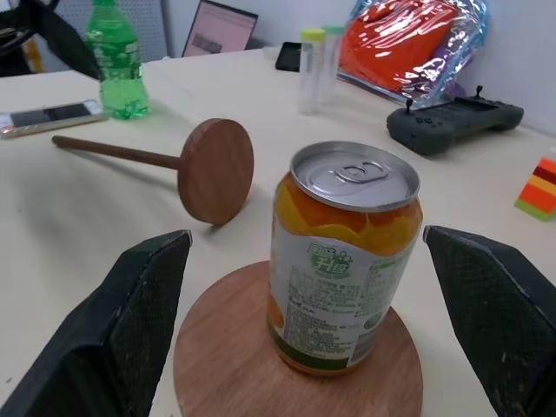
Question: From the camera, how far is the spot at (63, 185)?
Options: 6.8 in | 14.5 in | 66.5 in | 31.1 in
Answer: 14.5 in

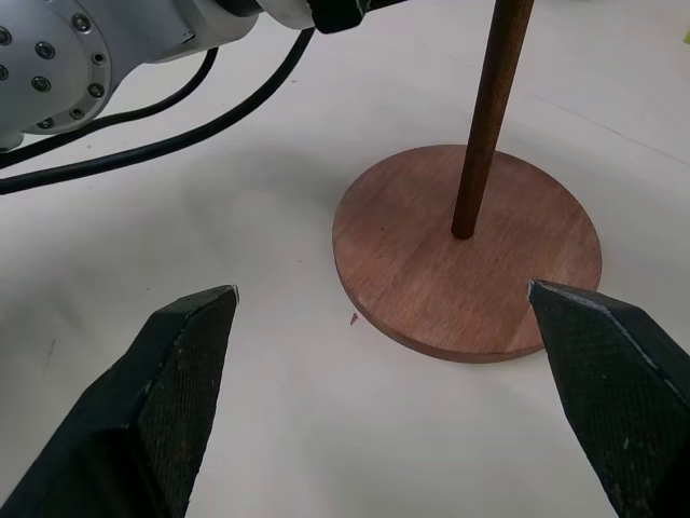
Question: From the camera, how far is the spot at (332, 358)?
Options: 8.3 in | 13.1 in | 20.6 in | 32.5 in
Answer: 8.3 in

